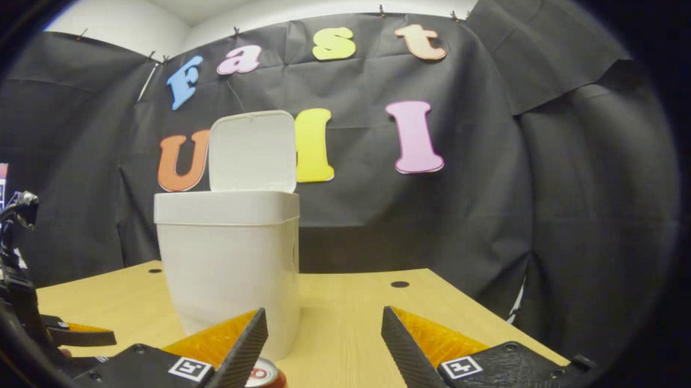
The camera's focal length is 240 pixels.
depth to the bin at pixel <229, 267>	262 mm
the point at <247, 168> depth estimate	459 mm
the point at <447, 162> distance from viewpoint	746 mm
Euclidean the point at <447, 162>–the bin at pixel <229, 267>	727 mm
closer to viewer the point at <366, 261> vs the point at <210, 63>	The point at <366, 261>
